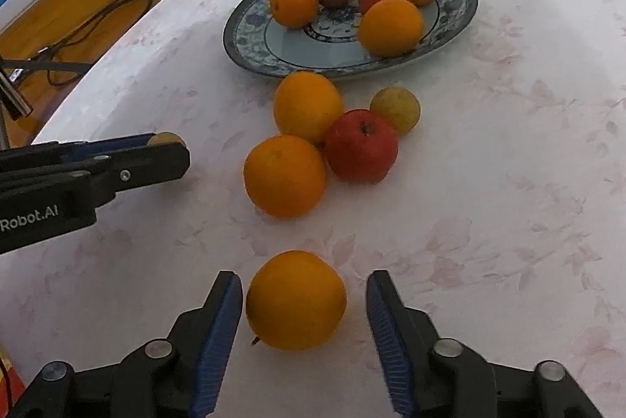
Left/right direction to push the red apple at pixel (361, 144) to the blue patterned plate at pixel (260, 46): left.
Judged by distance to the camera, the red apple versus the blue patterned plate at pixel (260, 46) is closer.
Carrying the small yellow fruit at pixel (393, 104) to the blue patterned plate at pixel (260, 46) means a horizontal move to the left in the frame.
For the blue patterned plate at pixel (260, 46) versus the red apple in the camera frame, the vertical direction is up.
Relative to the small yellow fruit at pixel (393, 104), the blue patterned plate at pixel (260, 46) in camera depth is farther.
